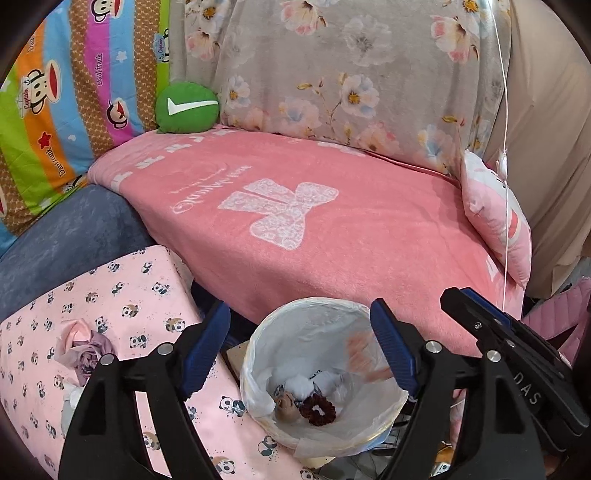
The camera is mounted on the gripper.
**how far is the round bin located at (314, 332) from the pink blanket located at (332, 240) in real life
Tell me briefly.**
It comes to 18.5cm.

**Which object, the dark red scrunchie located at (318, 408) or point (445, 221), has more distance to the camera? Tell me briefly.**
The farther one is point (445, 221).

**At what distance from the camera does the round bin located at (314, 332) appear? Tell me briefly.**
Somewhere near 41.7cm.

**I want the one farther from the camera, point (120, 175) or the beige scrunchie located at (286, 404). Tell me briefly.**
Point (120, 175) lies farther out.

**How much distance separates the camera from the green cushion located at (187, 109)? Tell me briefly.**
It's about 88.5cm away.

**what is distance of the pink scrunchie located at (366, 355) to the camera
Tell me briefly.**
Around 37.9cm.

